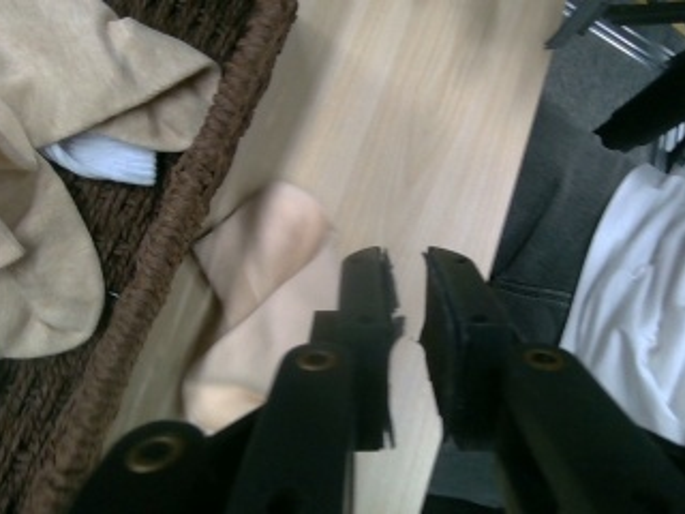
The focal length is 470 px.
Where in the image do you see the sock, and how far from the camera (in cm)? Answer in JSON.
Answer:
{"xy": [260, 258], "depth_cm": 25.3}

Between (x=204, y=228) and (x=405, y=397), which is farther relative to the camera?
(x=405, y=397)

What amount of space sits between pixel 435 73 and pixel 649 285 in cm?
22.6

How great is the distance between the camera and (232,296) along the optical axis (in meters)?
0.247

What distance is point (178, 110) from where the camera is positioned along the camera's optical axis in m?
0.225

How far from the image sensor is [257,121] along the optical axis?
0.854 ft

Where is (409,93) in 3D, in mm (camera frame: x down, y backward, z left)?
(-103, -292, -43)

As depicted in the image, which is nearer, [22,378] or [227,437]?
[227,437]

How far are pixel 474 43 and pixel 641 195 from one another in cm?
20.9

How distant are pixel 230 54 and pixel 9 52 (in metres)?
0.099

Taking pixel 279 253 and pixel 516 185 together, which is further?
pixel 516 185

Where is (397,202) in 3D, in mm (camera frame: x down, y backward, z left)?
(-33, -281, -33)

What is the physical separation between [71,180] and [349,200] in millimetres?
141

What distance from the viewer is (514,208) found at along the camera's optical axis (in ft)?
1.280

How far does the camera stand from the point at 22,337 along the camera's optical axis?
0.676 ft

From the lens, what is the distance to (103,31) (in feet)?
0.685

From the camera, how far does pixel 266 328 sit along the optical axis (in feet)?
0.823

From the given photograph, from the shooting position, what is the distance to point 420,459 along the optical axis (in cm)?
27.2
